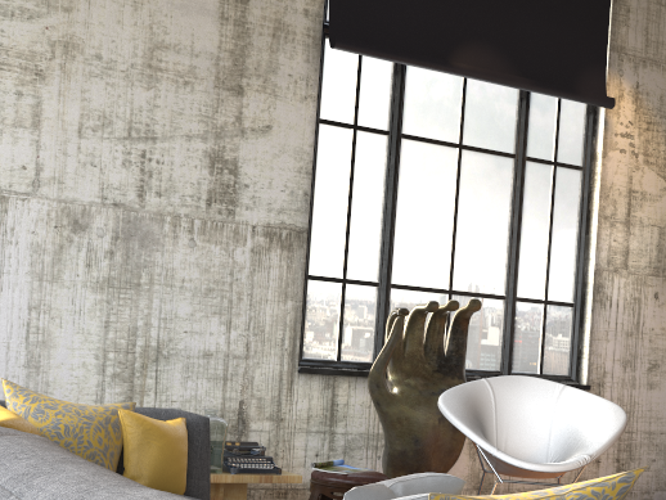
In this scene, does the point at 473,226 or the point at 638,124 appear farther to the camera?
the point at 638,124

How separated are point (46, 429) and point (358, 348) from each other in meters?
4.09

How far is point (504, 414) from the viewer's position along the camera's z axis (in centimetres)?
672

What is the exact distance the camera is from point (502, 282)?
8385 millimetres

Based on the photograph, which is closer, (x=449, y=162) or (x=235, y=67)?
(x=235, y=67)

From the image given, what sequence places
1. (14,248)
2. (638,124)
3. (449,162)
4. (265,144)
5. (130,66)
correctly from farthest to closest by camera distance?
(638,124)
(449,162)
(265,144)
(130,66)
(14,248)

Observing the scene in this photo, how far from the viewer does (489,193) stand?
835 centimetres

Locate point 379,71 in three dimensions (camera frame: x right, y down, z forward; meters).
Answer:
(0.31, -1.21, 7.88)

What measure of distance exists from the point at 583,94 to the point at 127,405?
5.39 meters

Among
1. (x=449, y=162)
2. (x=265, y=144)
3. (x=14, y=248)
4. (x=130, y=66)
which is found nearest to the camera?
(x=14, y=248)

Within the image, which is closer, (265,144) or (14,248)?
(14,248)

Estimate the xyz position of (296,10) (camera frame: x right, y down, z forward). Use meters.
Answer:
(-0.24, -1.53, 7.42)

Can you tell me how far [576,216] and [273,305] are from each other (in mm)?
2760

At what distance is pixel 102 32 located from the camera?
6716mm

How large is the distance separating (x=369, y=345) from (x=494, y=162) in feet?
5.53

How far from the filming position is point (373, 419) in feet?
25.0

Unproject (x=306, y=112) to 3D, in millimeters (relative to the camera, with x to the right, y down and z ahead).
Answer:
(-174, -885, 7434)

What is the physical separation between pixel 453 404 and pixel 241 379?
1422 millimetres

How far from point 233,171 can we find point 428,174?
159 cm

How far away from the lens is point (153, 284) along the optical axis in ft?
22.4

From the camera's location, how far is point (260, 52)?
727 cm

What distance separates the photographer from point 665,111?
916 centimetres

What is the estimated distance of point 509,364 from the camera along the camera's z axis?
8353 millimetres
